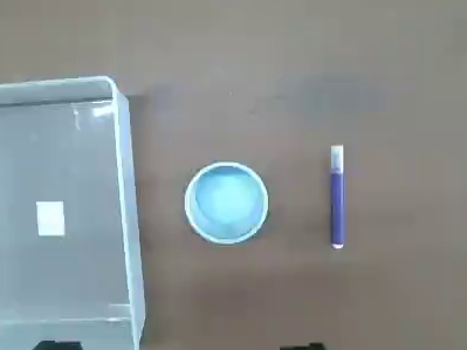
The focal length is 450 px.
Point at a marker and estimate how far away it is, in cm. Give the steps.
Pixel: (338, 198)
Opposite edges: (337, 145), (337, 248)
Size in pixels = 248 - 145 = 103 px
True size ~ 13.2 cm
Depth = focal length * true size / size in pixels = 450 * 13.2 / 103 = 57.7 cm
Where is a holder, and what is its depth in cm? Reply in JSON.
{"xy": [225, 203], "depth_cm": 58.6}
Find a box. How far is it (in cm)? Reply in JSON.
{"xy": [126, 215], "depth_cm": 52.9}
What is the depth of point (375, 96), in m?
0.56
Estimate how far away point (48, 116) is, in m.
0.58
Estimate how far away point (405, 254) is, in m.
0.59
